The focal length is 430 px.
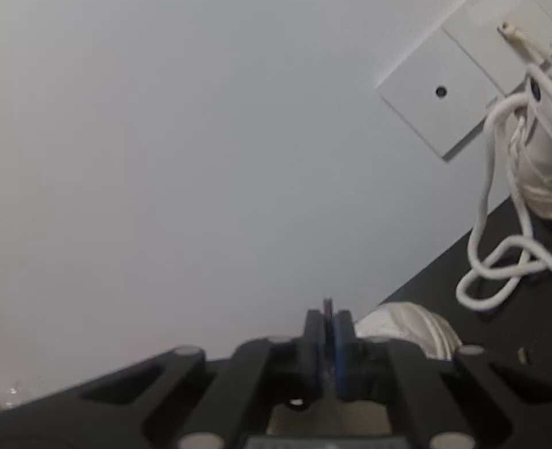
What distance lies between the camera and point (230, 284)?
0.522m

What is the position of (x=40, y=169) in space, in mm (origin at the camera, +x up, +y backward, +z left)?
(78, -561, 355)

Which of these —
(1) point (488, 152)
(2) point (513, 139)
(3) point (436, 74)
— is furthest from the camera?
(3) point (436, 74)

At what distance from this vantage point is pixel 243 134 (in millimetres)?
450

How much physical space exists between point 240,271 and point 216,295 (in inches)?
2.18

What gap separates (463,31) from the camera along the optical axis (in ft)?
1.111

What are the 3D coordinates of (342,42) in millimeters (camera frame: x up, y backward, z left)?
(178, -384, -61)

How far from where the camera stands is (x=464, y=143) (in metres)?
0.380

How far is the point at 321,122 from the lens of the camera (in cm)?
41.9

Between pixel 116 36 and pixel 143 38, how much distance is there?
0.141 feet

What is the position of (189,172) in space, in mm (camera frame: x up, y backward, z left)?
(60, -485, 101)

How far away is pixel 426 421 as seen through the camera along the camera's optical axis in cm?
6.0

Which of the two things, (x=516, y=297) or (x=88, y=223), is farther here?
(x=88, y=223)

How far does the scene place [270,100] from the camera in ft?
1.401

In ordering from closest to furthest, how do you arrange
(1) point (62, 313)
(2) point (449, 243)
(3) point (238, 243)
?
1. (2) point (449, 243)
2. (3) point (238, 243)
3. (1) point (62, 313)

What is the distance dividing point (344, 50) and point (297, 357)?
359mm

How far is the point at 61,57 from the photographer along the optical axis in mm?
486

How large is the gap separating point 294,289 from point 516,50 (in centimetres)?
35.6

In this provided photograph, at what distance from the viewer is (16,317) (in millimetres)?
717

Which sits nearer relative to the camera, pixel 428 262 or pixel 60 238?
pixel 428 262

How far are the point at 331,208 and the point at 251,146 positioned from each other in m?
0.109

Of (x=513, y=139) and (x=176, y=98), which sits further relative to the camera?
(x=176, y=98)

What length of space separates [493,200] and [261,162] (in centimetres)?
24.7
